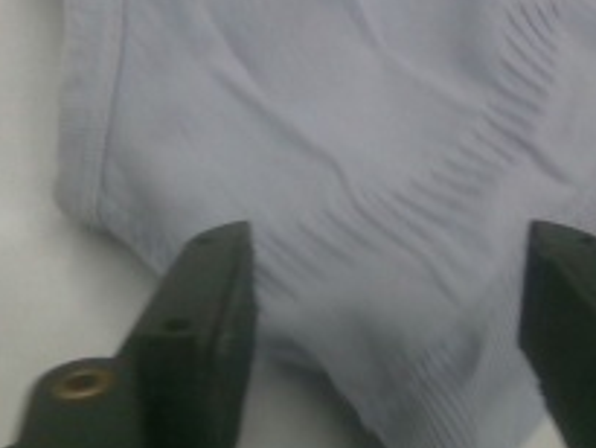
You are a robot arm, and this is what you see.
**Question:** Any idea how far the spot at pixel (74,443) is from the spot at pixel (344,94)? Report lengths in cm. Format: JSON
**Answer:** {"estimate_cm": 13.3}

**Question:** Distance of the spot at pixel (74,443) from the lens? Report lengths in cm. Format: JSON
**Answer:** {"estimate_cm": 6.1}

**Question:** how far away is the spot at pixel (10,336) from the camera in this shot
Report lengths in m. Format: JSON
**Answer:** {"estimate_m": 0.136}

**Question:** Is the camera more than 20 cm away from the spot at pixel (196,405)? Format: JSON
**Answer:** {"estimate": false}

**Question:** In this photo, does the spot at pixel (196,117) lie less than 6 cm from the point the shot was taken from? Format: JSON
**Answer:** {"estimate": false}

